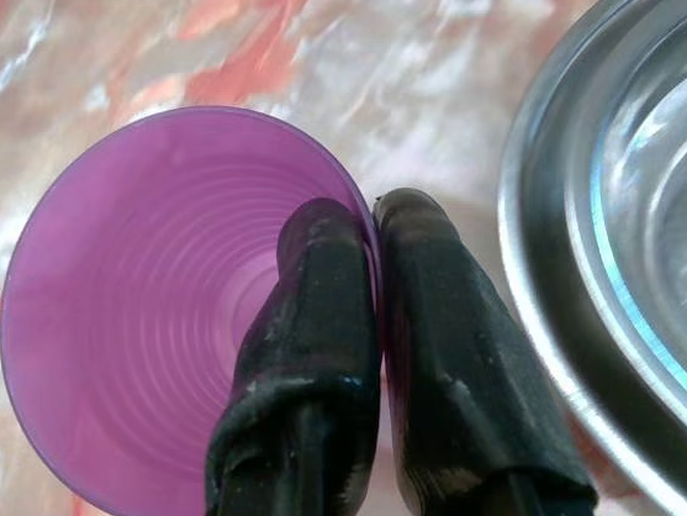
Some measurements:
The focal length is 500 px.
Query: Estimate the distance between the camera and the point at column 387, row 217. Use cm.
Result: 9 cm
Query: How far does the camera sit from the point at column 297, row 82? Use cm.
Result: 24 cm
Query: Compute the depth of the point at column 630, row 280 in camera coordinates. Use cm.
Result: 13 cm
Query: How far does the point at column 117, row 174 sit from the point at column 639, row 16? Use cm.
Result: 15 cm
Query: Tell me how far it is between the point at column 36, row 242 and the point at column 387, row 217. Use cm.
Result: 8 cm
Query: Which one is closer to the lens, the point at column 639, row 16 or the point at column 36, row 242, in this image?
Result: the point at column 36, row 242
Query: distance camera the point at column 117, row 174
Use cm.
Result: 11 cm
